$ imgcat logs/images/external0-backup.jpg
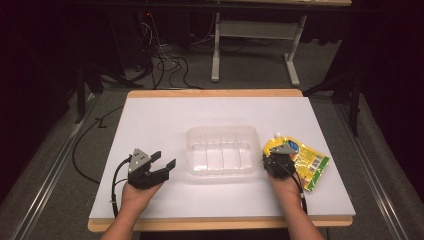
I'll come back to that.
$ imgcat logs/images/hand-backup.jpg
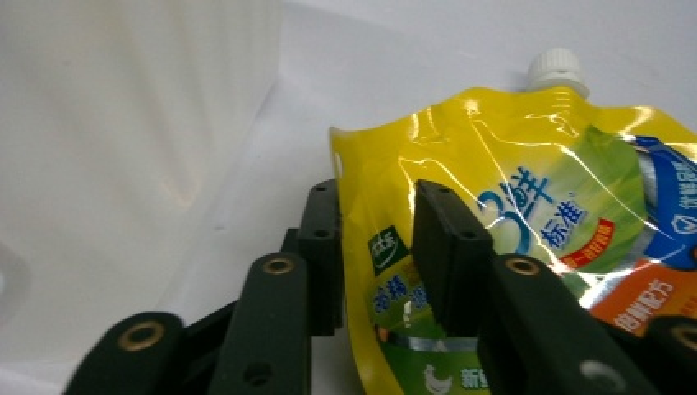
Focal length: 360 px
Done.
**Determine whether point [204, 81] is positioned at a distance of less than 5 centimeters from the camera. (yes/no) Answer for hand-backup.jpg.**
No

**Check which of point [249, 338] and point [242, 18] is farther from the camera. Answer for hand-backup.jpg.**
Point [242, 18]

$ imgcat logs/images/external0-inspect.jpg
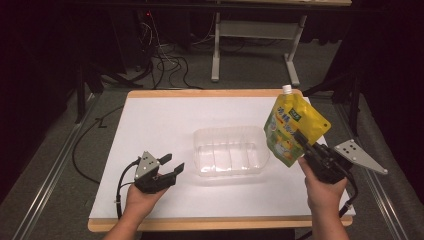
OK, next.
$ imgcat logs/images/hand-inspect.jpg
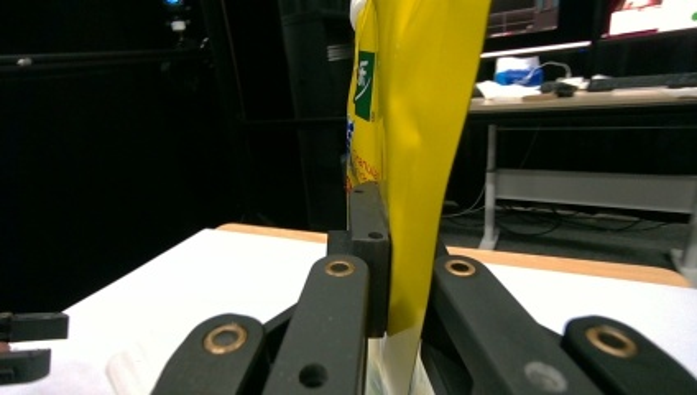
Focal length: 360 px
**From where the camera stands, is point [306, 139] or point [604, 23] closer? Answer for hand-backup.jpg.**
Point [306, 139]

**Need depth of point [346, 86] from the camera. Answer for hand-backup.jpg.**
15.8 centimeters

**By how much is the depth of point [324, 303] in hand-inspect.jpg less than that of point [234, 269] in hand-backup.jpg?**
5.1 centimeters

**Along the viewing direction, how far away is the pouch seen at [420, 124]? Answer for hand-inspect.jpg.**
6.3 centimeters

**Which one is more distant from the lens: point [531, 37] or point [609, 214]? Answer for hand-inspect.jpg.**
Point [609, 214]

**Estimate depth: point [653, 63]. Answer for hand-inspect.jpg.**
149.6 centimeters

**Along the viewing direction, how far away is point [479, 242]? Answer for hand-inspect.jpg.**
177.1 centimeters

